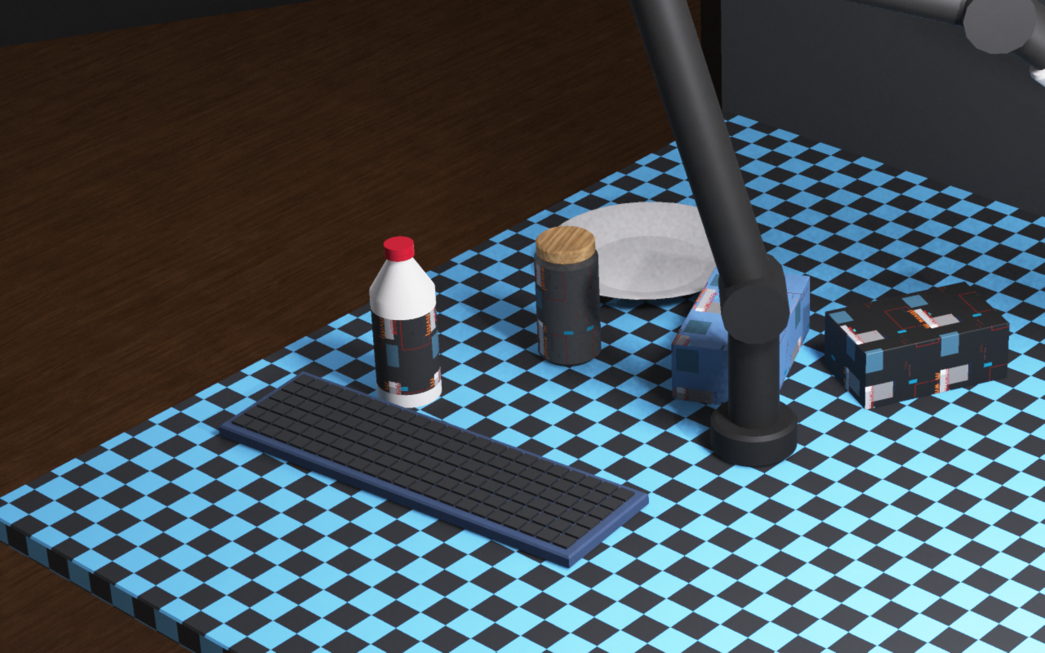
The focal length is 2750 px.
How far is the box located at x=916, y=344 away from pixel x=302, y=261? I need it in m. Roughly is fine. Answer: 2.4
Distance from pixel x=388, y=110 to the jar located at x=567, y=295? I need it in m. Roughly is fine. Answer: 2.8
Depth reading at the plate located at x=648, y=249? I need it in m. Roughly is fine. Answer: 3.1
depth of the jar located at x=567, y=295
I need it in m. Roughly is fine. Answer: 2.8
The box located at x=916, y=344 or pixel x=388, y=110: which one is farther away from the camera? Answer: pixel x=388, y=110
